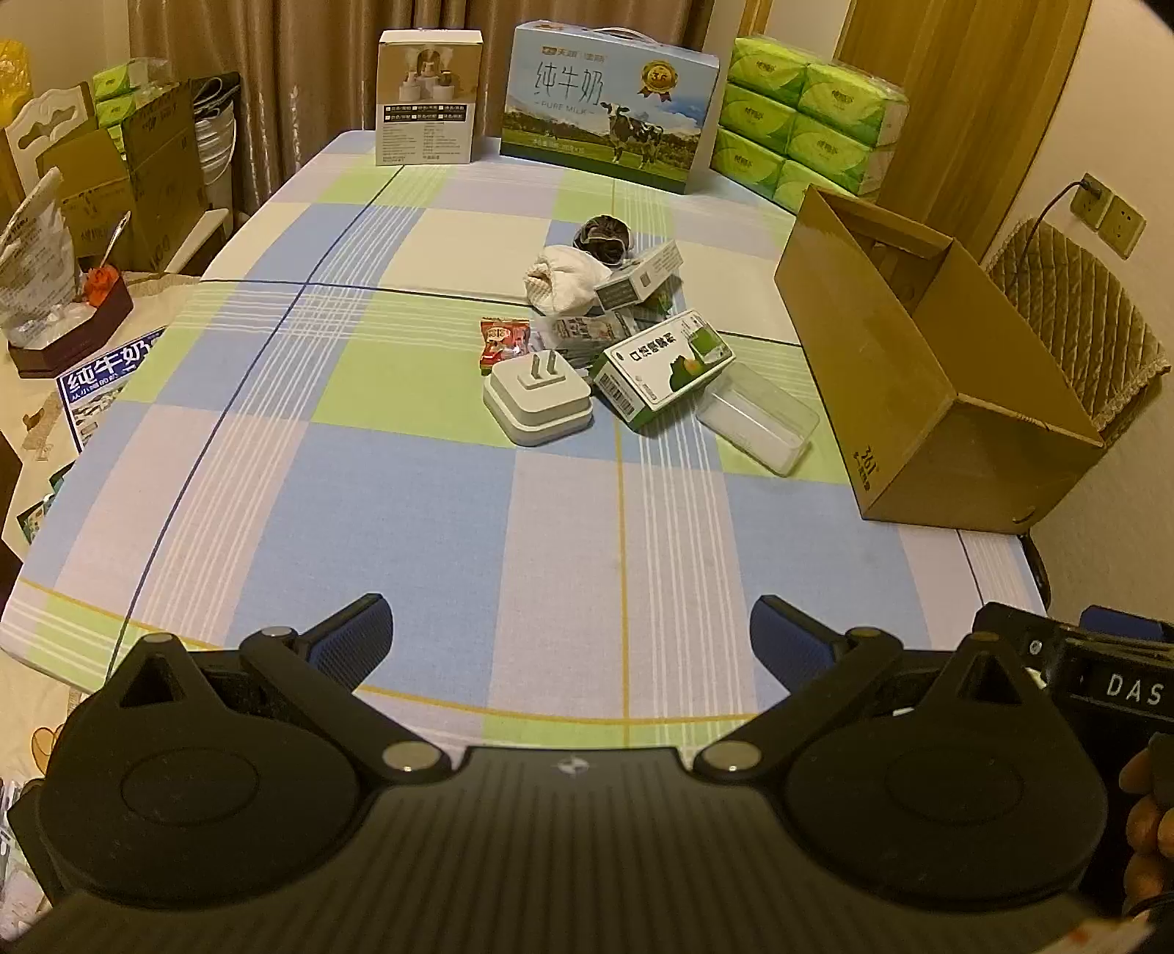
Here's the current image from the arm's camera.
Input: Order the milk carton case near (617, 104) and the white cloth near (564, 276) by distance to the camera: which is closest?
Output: white cloth
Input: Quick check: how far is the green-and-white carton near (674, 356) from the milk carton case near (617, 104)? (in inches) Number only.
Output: 17.4
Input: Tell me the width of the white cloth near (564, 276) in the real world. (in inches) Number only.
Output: 2.4
